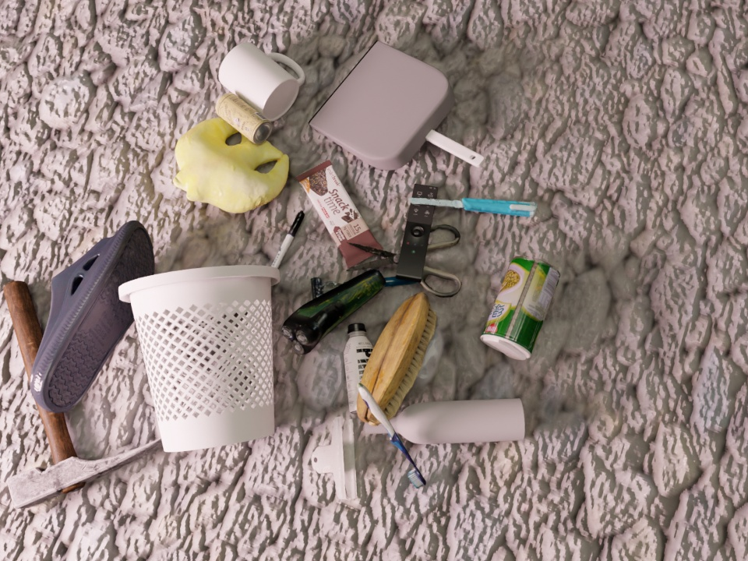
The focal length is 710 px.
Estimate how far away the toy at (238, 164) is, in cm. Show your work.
Opposite edges: (176, 164), (289, 164)
Actual size parallel to the image plane ≈ 15.9 cm
Size in pixels = 289 − 176 = 113 px
Depth = focal length × actual size / size in pixels = 710 × 15.9 / 113 = 99.9 cm
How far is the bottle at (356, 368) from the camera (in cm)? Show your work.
Opposite edges: (364, 324), (348, 410)
Actual size parallel to the image plane ≈ 11.3 cm
Size in pixels = √((364 − 348)² + (410 − 324)²) = 87 px
Depth = focal length × actual size / size in pixels = 710 × 11.3 / 87 = 92.2 cm
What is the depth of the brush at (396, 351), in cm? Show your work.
Opposite edges: (425, 293), (368, 424)
Actual size parallel to the image plane ≈ 18.0 cm
Size in pixels = √((425 − 368)² + (424 − 293)²) = 143 px
Depth = focal length × actual size / size in pixels = 710 × 18.0 / 143 = 89.4 cm
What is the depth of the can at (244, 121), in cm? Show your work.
Opposite edges: (218, 98), (267, 138)
Actual size parallel to the image plane ≈ 9.0 cm
Size in pixels = √((267 − 218)² + (138 − 98)²) = 63 px
Depth = focal length × actual size / size in pixels = 710 × 9.0 / 63 = 101.4 cm
